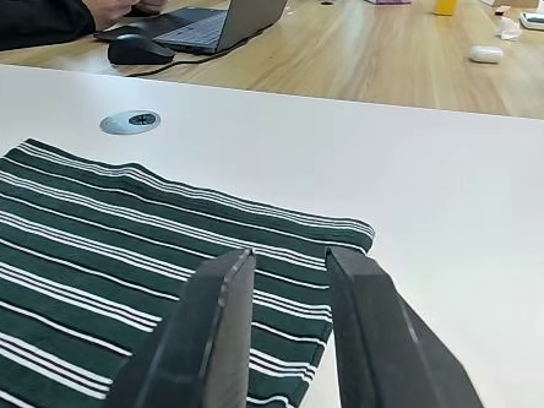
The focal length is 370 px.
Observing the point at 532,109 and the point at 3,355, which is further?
the point at 532,109

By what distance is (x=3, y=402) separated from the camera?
156 millimetres

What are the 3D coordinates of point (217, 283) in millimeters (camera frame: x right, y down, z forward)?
(-11, 16, 73)

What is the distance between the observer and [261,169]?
32.5 cm

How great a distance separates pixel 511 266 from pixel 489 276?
0.020 metres

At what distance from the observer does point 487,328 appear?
190 mm

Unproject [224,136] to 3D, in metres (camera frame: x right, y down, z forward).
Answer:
(-0.046, -0.065, 0.378)

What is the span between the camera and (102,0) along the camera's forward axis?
751 millimetres

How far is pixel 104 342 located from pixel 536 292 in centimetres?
24.3

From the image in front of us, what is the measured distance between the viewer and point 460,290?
21.3 centimetres

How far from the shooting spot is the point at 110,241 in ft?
0.805

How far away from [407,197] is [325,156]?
8.8 centimetres

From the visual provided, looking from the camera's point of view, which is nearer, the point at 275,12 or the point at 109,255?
the point at 109,255

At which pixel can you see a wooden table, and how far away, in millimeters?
[398,52], 674 millimeters

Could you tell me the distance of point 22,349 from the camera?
7.01 inches

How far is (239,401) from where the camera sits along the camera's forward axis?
71mm

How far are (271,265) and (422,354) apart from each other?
17.2 centimetres

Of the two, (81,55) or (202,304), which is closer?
(202,304)
